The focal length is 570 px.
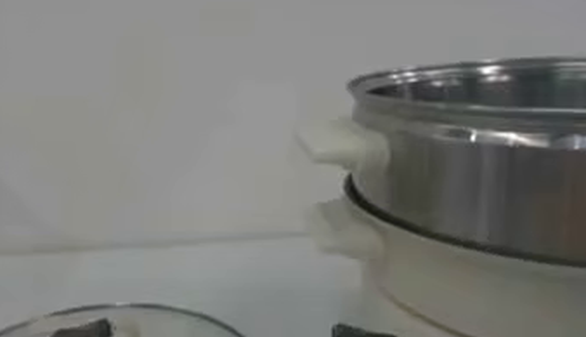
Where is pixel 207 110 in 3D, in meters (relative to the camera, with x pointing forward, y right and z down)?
(0.680, -0.104, -0.069)

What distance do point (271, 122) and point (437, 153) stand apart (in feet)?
1.276

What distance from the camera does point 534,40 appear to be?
0.700m

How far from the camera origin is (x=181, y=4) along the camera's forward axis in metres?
0.650

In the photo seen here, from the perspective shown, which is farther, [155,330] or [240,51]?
[240,51]

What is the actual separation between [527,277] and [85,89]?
1.727 ft

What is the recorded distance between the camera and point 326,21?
67.5 cm

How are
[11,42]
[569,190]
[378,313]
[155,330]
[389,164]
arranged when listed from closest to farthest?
[569,190], [389,164], [378,313], [155,330], [11,42]

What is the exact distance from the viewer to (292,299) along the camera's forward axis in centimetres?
56.8

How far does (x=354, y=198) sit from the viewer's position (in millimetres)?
397

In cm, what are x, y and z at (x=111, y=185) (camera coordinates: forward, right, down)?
(68.5, -22.5, 2.0)

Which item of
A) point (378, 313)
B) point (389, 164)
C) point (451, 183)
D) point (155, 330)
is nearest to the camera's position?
point (451, 183)

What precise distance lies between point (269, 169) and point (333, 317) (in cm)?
22.7

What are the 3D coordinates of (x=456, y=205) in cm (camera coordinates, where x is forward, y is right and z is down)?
(32.0, 8.5, 2.0)

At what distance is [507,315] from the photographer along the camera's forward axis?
0.320m

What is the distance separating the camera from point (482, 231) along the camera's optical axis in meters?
0.314

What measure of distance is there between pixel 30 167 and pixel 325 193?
1.205 ft

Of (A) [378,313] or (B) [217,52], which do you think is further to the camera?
(B) [217,52]

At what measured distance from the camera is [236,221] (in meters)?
0.715

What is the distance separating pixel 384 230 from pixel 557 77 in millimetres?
249

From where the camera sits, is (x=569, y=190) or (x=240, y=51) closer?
(x=569, y=190)

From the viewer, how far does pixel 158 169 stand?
68.8 centimetres

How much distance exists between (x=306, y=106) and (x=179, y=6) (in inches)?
7.42
